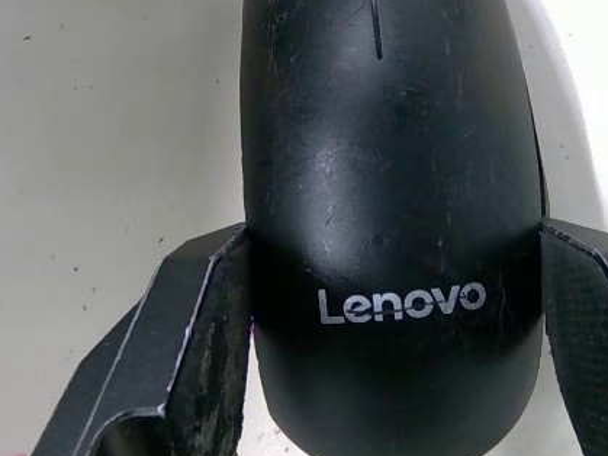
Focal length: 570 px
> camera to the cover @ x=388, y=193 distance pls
The camera is 3.4 inches from the cover @ x=388, y=193.
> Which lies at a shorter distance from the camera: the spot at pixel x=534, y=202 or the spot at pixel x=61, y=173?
The spot at pixel x=534, y=202, by the look of it.
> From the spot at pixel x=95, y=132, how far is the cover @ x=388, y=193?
Somewhere around 3.3 inches.
